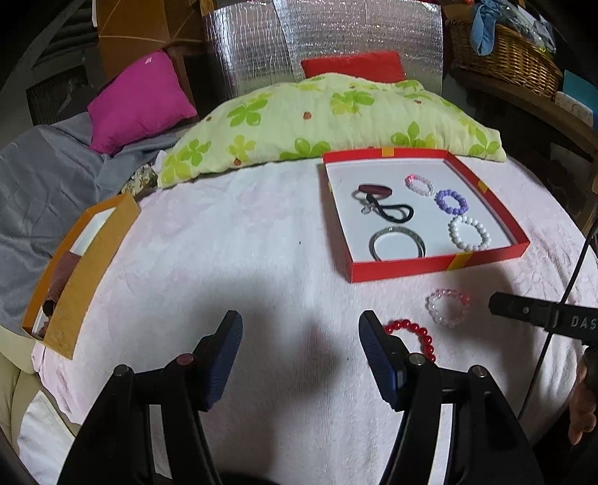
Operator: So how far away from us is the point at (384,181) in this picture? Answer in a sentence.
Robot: It's 341 mm away.
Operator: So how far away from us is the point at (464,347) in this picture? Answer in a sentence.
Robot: It's 162 mm away.
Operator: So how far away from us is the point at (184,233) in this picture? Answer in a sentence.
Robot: It's 329 mm away.
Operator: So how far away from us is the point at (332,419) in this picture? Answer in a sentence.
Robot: It's 149 mm away.
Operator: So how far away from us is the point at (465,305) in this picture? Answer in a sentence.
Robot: It's 188 mm away.
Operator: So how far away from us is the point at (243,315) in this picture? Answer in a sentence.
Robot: It's 223 mm away.
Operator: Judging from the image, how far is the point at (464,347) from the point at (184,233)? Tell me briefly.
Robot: Around 394 mm.
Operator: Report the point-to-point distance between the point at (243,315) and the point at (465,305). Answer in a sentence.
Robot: That's roughly 231 mm.
